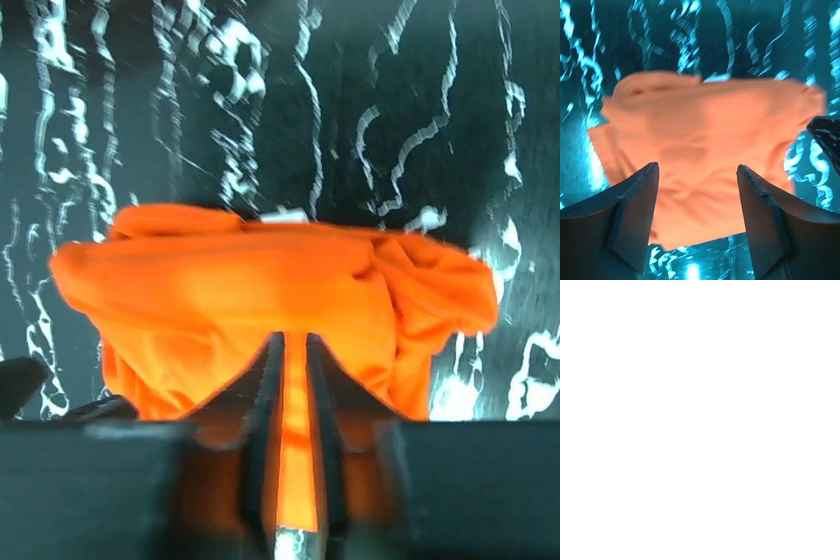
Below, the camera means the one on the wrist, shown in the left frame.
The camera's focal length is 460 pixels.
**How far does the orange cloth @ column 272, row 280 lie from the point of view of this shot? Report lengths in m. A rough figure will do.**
About 0.21 m from the camera.

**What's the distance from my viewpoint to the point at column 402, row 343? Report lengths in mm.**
I'd say 211 mm.

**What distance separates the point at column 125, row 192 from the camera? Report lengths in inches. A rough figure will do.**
It's about 12 in away.

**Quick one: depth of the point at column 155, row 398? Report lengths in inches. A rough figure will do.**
I'd say 11 in.

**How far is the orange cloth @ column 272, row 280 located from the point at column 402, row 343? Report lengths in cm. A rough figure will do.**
The distance is about 7 cm.

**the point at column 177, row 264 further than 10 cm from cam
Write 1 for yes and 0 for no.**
1

